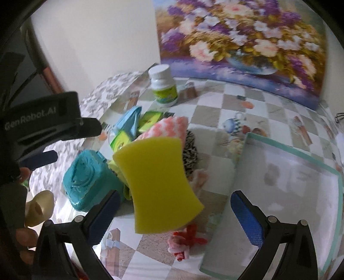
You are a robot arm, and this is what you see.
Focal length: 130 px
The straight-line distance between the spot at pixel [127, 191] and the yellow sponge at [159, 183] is 9.7 centimetres.
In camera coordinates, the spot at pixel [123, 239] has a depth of 17.4 centimetres.
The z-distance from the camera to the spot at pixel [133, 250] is 16.2 centimetres.
